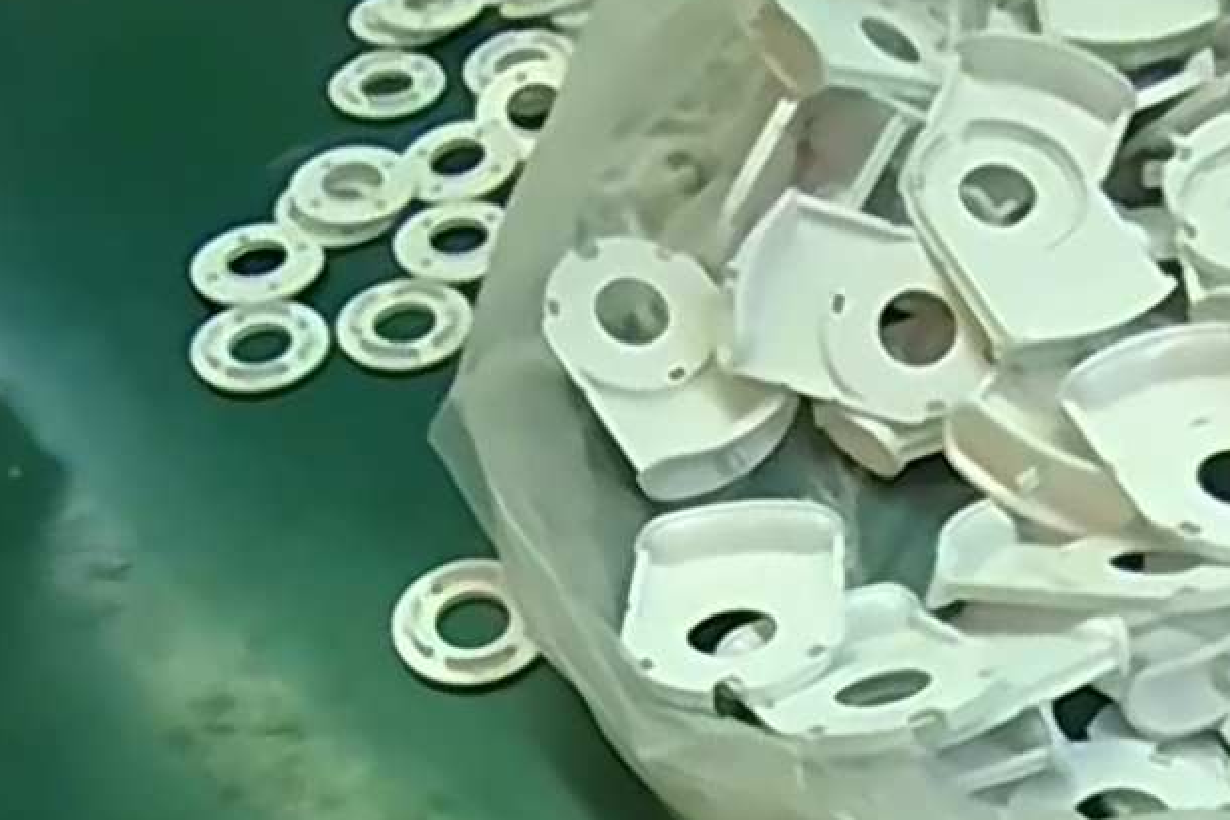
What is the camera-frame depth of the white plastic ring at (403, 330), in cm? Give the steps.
Opposite edges: (335, 324), (471, 324)
Actual span across the line of sight ≈ 4.6 cm
Span in pixels = 471 - 335 = 136 px
Focal length ≈ 1590 px
Depth = focal length * actual span / span in pixels = 1590 * 4.6 / 136 = 53.8 cm
